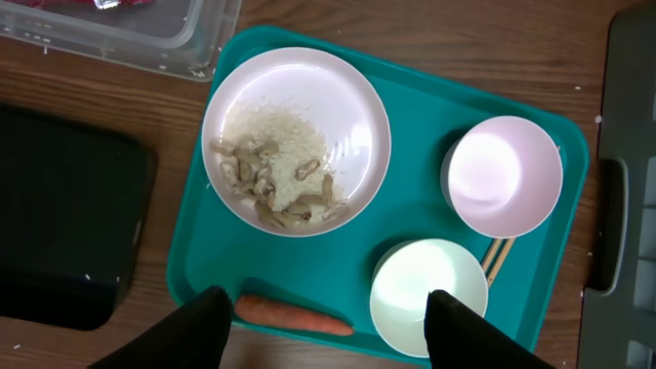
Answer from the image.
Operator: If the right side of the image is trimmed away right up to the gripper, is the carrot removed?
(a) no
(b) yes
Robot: a
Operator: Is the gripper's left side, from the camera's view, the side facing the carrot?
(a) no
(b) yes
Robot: b
